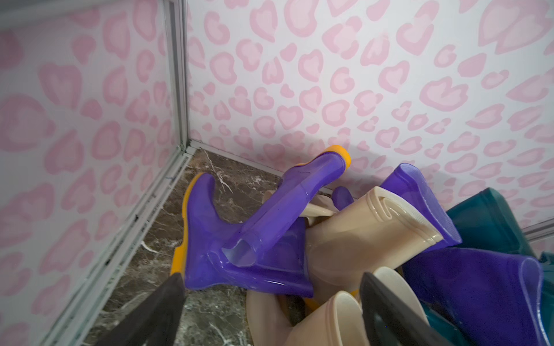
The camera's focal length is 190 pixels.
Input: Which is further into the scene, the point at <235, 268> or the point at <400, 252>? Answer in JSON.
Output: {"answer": "point at <235, 268>"}
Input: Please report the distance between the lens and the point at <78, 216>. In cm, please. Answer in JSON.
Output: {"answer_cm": 34.4}
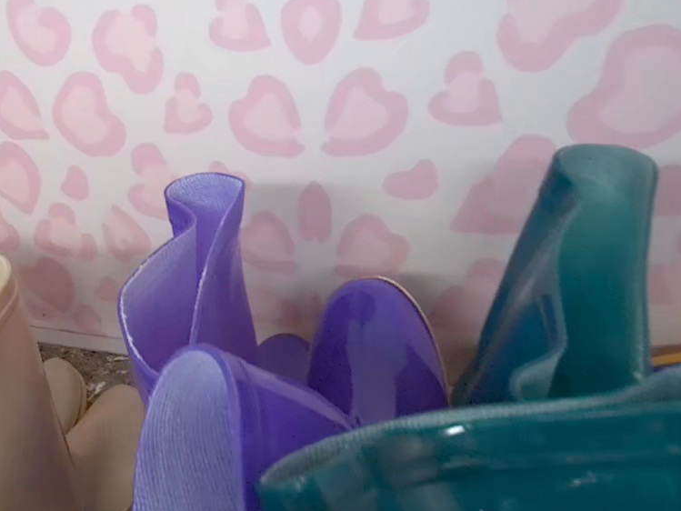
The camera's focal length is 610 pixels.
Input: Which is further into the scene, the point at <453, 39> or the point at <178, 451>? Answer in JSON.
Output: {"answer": "point at <453, 39>"}
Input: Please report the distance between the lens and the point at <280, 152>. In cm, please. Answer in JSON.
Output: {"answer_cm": 52.0}
